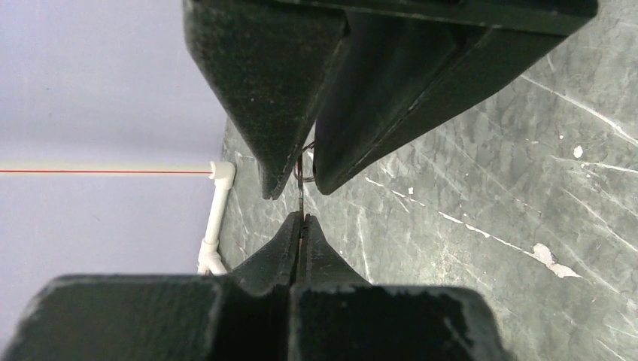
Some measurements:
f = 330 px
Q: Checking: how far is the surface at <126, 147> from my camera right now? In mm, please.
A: around 572 mm
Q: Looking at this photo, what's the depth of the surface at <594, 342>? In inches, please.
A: around 8.9 in
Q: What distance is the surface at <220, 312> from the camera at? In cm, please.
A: around 3.5 cm
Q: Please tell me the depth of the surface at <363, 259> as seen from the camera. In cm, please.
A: around 38.4 cm
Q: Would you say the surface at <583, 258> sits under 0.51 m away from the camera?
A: yep
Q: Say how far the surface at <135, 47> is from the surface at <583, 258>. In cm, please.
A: around 63.7 cm
